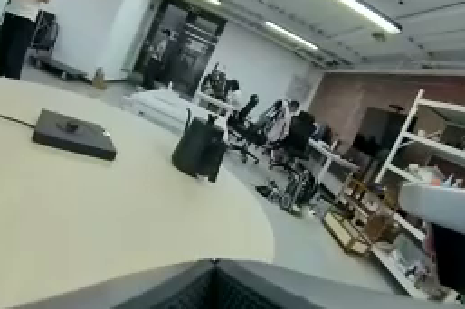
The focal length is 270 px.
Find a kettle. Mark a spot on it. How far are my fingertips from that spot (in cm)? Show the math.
Where the fingertips would meet: pixel (232, 256), depth: about 11.0 cm
Kettle: pixel (199, 150), depth: about 77.4 cm
Forward = object depth - fingertip depth = 77.4 - 11.0 = 66.4 cm
Right of the fingertips: about -4.8 cm
Down from the fingertips: about 0.5 cm
Straight-line distance = sqrt(forward^2 + right^2 + down^2) = sqrt(66.4^2 + (-4.8)^2 + 0.5^2) = 66.6 cm
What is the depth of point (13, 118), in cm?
59.3
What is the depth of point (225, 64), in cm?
555.5
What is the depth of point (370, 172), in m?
3.802
